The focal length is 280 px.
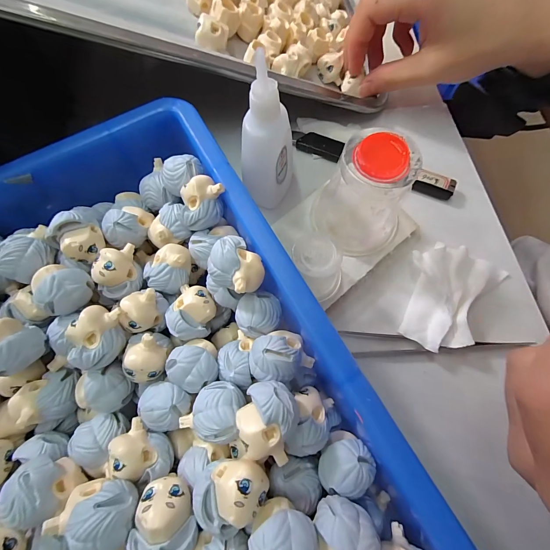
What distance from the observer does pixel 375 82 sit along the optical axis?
219mm

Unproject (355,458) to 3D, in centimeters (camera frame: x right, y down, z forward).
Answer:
(3.3, 7.5, 11.5)

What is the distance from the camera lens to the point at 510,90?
22.0 centimetres

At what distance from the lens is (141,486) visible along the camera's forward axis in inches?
4.79

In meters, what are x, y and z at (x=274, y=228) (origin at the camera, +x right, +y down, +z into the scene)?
(0.000, -0.033, 0.197)

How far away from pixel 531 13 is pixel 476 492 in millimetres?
284

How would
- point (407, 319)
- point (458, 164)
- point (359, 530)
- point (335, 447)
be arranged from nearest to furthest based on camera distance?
point (359, 530)
point (335, 447)
point (407, 319)
point (458, 164)

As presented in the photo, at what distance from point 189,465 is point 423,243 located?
197 mm

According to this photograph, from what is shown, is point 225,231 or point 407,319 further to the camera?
point 407,319

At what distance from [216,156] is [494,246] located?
0.20 m

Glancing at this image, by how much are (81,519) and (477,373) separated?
210 mm

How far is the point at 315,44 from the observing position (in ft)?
0.74

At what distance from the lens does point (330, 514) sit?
0.10 m

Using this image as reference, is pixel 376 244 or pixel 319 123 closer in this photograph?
pixel 376 244

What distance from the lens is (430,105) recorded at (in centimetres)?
24.6

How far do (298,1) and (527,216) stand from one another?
91.4cm

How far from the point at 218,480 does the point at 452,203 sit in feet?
0.75

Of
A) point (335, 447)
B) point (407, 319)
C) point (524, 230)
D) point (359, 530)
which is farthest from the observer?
point (524, 230)

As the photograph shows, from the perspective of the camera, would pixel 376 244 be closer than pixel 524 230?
Yes

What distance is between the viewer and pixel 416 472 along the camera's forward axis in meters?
0.10

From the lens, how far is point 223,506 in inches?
4.00

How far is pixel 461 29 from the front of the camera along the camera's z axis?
0.17m

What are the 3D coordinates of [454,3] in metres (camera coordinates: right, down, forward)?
(0.106, -0.160, 0.165)
